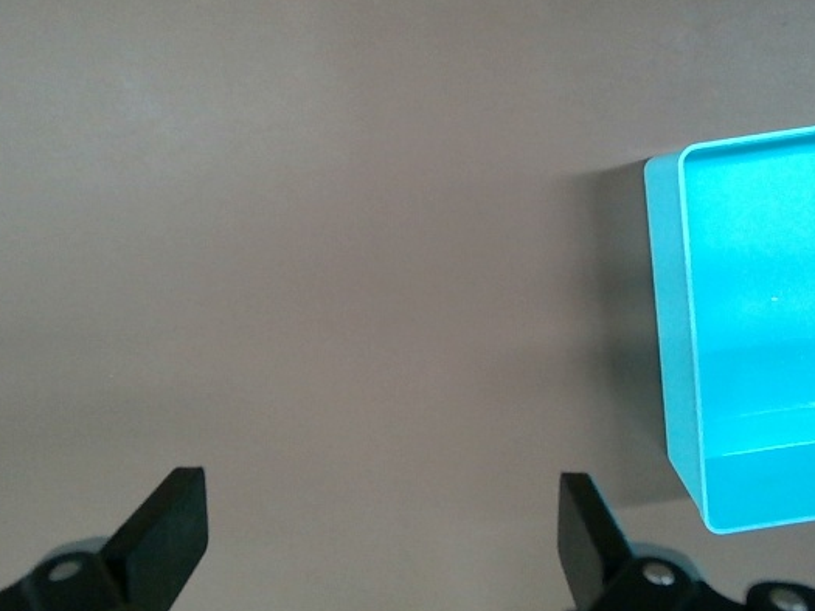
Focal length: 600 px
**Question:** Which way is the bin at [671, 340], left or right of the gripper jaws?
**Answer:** right

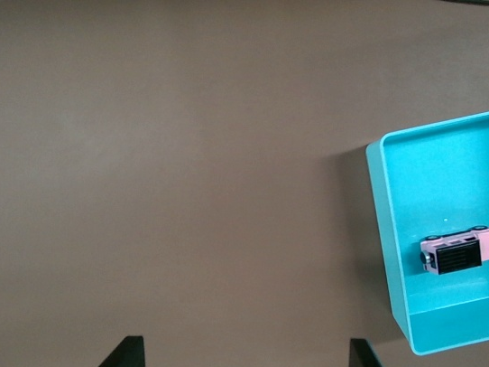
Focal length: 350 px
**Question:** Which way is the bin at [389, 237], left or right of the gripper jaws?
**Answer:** right

